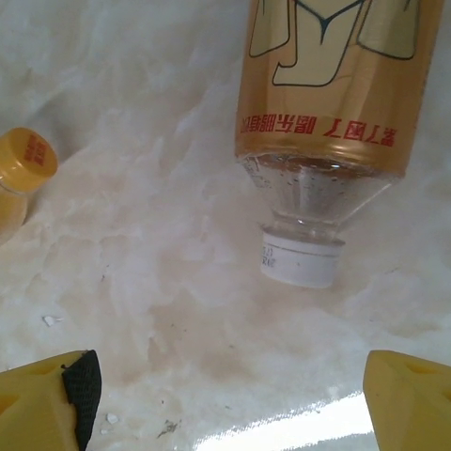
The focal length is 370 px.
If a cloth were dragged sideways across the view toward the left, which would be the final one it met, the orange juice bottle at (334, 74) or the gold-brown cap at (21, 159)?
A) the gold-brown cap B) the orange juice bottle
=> A
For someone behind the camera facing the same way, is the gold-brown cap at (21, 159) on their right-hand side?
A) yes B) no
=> B
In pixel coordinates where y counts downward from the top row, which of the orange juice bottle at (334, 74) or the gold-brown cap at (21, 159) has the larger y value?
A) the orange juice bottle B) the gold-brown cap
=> B
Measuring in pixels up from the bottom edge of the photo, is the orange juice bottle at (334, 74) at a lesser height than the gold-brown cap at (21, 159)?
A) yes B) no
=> B
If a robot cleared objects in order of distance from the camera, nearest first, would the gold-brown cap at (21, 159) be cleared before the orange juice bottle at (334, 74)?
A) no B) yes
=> A
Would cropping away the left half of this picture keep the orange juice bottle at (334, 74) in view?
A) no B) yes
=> B
